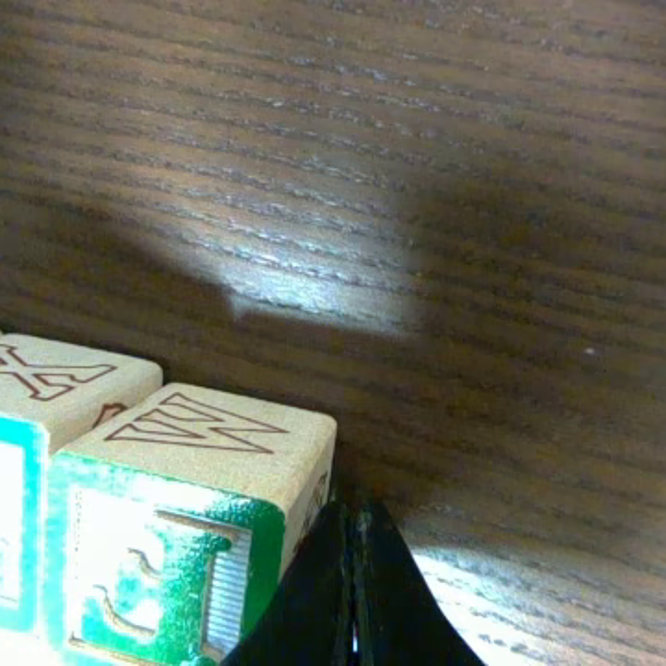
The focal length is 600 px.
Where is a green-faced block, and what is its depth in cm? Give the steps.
Location: (189, 487)
Edge pixels: (48, 518), (305, 534)
Size in pixels = √((305 - 48)² + (534 - 518)²) = 257 px
True size ≈ 3.2 cm
Depth = focal length × true size / size in pixels = 600 × 3.2 / 257 = 7.5 cm
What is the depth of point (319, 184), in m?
0.089
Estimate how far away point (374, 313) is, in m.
0.091
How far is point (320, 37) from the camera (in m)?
0.085
